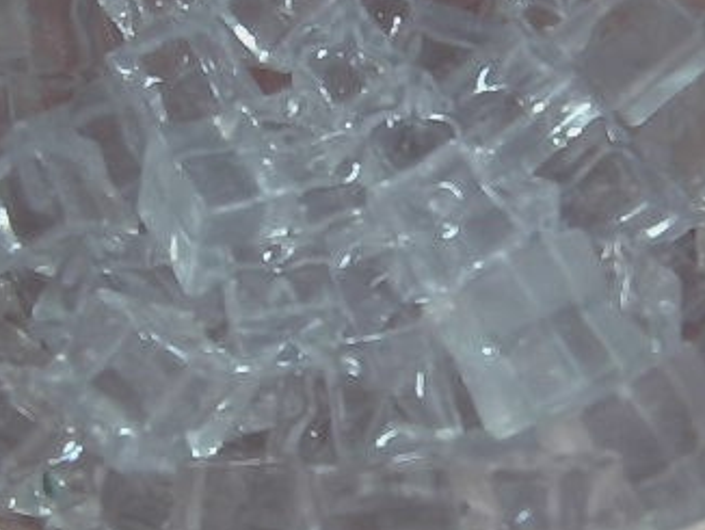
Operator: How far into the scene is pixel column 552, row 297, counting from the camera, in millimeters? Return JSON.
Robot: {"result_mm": 158}
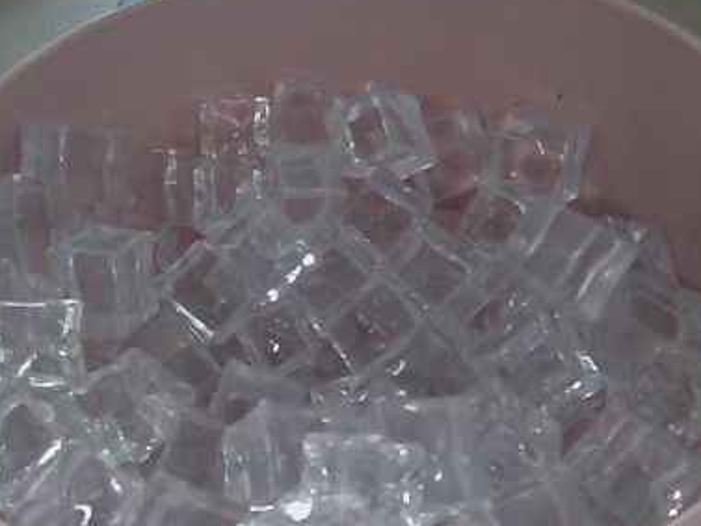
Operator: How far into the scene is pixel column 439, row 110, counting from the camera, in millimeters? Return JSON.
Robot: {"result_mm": 269}
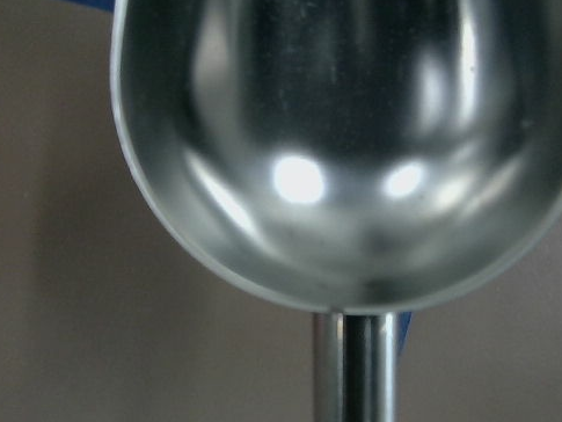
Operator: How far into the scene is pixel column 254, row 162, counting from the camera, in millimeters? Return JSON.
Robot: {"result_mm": 134}
